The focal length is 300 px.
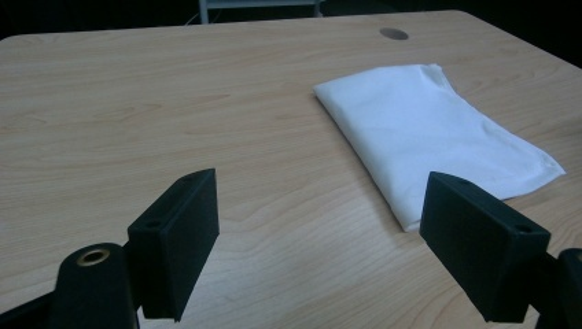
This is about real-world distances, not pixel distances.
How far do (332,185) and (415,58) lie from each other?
30.3 cm

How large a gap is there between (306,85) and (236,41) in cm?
14.1

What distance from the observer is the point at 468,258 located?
7.8 centimetres

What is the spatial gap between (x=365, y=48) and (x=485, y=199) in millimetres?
421

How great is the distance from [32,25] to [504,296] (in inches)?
58.91

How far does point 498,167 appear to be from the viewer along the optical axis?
0.869 feet

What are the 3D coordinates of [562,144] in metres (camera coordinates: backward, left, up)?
(-0.329, -0.302, 0.023)

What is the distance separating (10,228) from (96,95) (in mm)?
159

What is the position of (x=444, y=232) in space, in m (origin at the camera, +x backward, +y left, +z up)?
(-0.088, -0.045, -0.020)

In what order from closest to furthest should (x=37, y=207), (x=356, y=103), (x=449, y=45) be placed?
(x=37, y=207), (x=356, y=103), (x=449, y=45)

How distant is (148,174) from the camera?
0.242m

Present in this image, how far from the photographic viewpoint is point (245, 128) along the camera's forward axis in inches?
11.57

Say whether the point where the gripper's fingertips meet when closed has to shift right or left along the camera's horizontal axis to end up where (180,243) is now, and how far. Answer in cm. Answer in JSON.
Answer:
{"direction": "left", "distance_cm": 3.6}

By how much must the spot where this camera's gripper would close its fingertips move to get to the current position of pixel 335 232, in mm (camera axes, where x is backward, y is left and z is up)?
(-108, -23, -43)

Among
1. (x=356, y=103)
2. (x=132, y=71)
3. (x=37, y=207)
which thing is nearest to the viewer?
(x=37, y=207)

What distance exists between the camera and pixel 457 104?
31.8cm

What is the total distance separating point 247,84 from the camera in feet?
1.146

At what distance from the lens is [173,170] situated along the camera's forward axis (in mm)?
247

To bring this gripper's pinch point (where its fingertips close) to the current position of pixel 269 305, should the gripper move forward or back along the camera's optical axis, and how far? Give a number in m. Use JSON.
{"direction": "forward", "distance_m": 0.068}

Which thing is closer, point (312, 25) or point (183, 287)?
point (183, 287)

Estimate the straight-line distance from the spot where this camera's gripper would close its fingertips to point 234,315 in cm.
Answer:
11.1

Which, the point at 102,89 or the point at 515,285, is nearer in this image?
the point at 515,285

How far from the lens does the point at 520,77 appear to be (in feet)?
1.437

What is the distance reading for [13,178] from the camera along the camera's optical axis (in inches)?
8.89

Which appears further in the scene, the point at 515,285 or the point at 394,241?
the point at 394,241

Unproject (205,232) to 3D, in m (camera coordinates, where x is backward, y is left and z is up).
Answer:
(-0.088, 0.025, -0.020)
